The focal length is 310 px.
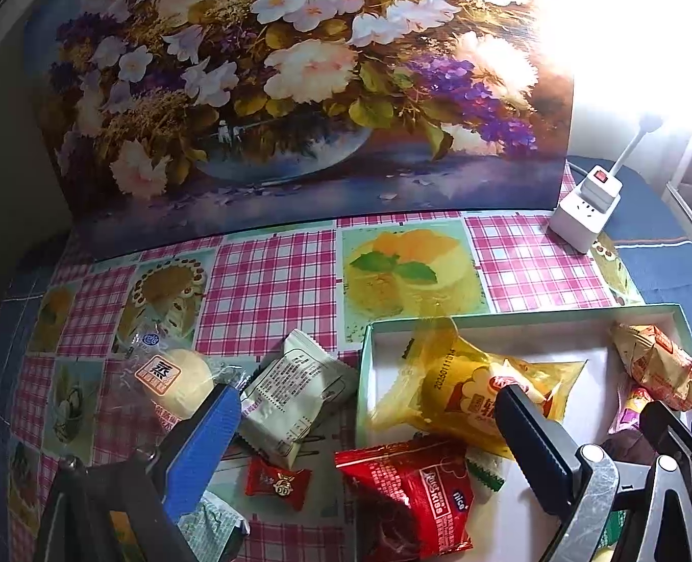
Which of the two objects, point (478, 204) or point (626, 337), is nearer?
point (626, 337)

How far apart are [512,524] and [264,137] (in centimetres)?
35.2

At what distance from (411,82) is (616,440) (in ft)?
1.009

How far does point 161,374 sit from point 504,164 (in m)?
0.338

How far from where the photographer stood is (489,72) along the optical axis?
203 mm

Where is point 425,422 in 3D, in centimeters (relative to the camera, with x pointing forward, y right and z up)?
(13.8, 3.8, -6.8)

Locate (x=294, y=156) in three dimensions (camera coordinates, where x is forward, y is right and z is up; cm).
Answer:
(26.5, -4.7, 11.2)

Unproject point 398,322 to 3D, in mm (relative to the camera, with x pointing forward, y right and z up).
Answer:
(199, 34, -27)

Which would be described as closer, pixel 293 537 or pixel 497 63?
pixel 293 537

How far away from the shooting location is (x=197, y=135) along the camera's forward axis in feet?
0.817

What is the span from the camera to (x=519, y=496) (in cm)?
14.1

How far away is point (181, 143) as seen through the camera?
0.831 ft

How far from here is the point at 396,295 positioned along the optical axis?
0.246 metres

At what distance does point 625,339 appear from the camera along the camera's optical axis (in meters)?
0.164

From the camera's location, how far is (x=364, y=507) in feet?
0.449

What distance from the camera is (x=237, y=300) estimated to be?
10.45 inches

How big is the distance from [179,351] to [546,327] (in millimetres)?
272

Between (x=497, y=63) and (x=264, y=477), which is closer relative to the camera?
(x=264, y=477)

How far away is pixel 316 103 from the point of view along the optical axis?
0.234 meters

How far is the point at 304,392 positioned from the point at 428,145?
0.734ft

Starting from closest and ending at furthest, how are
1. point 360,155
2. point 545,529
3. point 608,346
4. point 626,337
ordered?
point 545,529 < point 626,337 < point 608,346 < point 360,155

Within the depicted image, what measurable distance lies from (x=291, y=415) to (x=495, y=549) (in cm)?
16.1

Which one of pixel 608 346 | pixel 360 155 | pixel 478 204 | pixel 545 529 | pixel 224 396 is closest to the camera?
pixel 224 396
